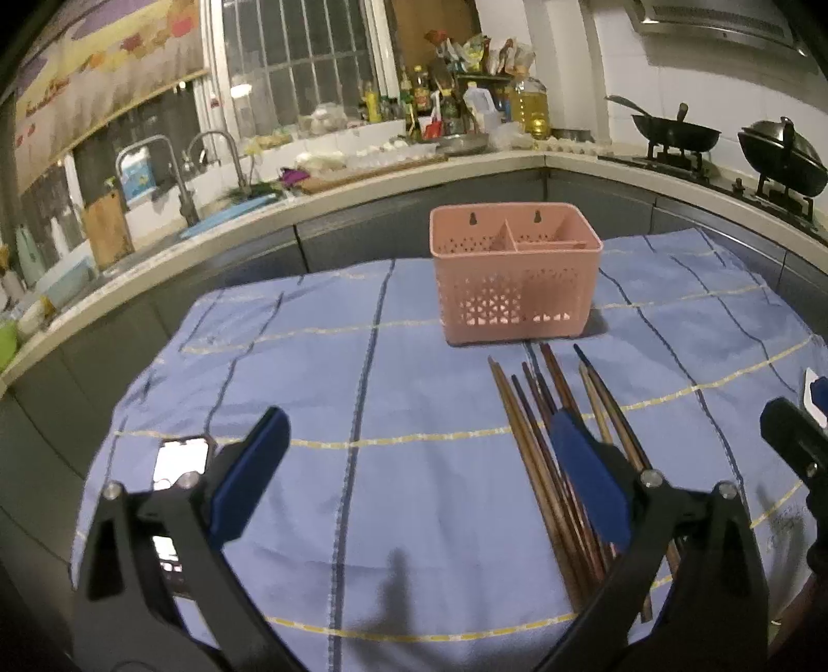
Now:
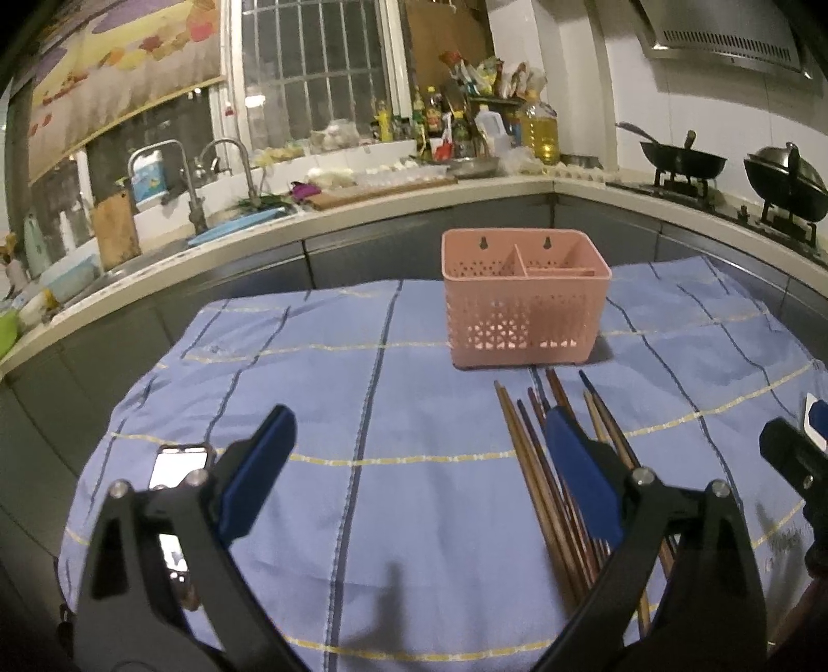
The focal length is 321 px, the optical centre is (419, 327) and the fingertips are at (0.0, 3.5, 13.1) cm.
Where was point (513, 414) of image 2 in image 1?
[507, 390]
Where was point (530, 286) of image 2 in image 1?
[520, 261]
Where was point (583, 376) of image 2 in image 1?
[578, 349]
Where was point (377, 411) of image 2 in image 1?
[372, 392]
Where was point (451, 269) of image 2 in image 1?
[441, 246]
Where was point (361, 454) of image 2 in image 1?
[358, 435]
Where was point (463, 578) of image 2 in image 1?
[463, 558]
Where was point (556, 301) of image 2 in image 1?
[547, 275]
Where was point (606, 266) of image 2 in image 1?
[597, 239]
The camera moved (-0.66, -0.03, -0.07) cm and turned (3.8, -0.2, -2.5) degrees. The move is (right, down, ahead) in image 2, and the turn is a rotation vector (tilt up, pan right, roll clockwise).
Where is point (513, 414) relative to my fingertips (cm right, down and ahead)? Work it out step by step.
Match in image 1: (507, 390)
Lens distortion: small
Corrected for the turn = (507, 390) rotated by (-3.8, 0.2, 2.5) degrees = (506, 416)
Shift in x = 506 - 513 = -7 px, too small to triangulate
Depth by eye ~ 26.6 cm
Right of the camera ~ 8.2 cm
Down from the camera ~ 7.7 cm
From the fingertips = (right, down, depth) - fingertips = (8.2, 7.7, 26.6) - (0.0, 3.5, 13.1) = (8.2, 4.2, 13.5) cm
Between the fingers? no
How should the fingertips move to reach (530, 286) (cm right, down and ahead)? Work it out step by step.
Match in image 1: (520, 261)
Lens distortion: small
Corrected for the turn = (520, 261) rotated by (-3.8, 0.2, 2.5) degrees = (522, 287)
Shift in x = 522 - 530 = -8 px, too small to triangulate
Depth by eye ~ 26.7 cm
Right of the camera ~ 9.7 cm
Down from the camera ~ -3.6 cm
From the fingertips = (right, down, depth) - fingertips = (9.7, -3.6, 26.7) - (0.0, 3.5, 13.1) = (9.7, -7.1, 13.6) cm
Between the fingers? no
